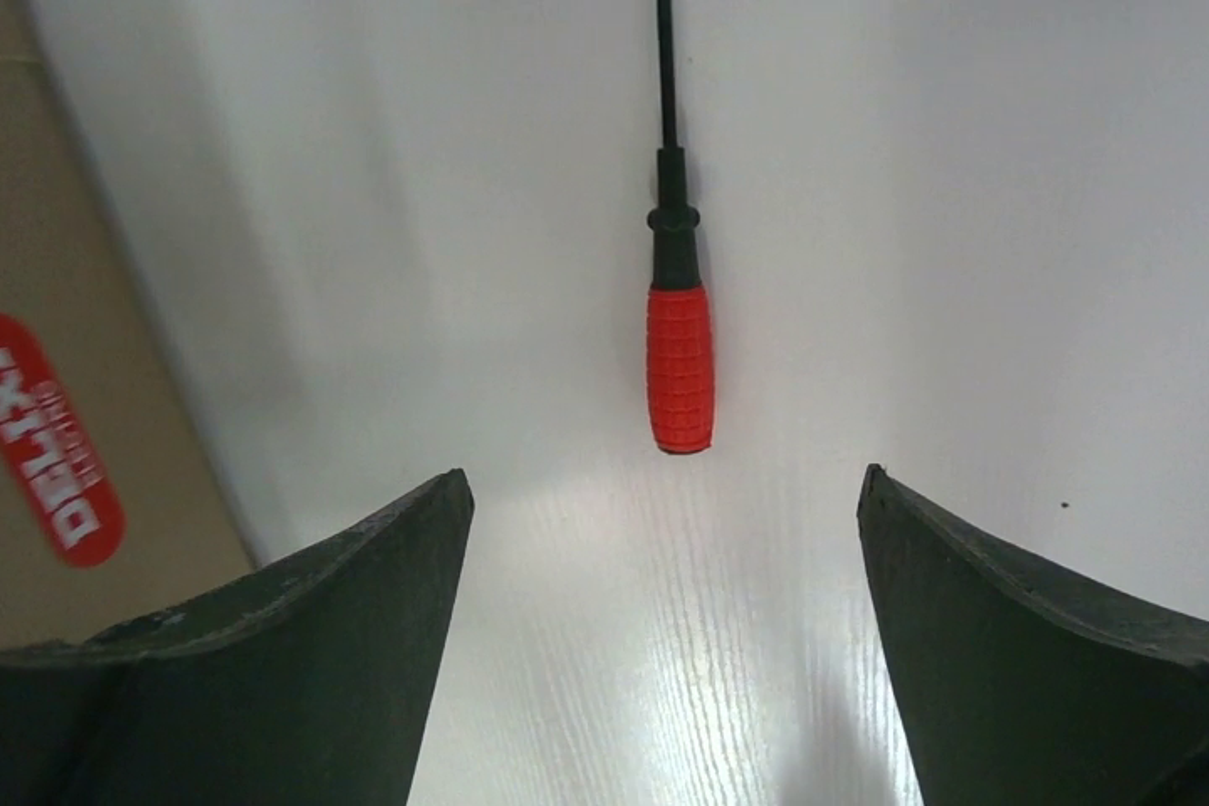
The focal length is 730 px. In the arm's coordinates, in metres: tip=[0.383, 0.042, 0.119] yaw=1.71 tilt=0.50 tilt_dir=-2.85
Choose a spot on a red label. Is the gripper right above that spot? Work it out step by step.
Red label: pixel (9, 382)
Going straight down, the gripper lands at: (688, 350)
Offset right in the image ≈ -0.183 m
Offset up in the image ≈ 0.002 m
Image right, in the arm's axes = (cos(yaw), sin(yaw)) = (cos(1.71), sin(1.71)) = (-0.139, 0.990)
Image up, in the arm's axes = (-sin(yaw), cos(yaw)) = (-0.990, -0.139)
Move = offset right × image right + offset up × image up = -0.183 × (-0.139, 0.990) + 0.002 × (-0.990, -0.139) = (0.023, -0.181) m
New position = tip + move = (0.383, 0.042) + (0.023, -0.181) = (0.406, -0.139) m
Distance to move = √(0.023² + (-0.181)²) = 0.182 m
Lined up (within 0.02 m)? 0.182 ≥ 0.02, so no
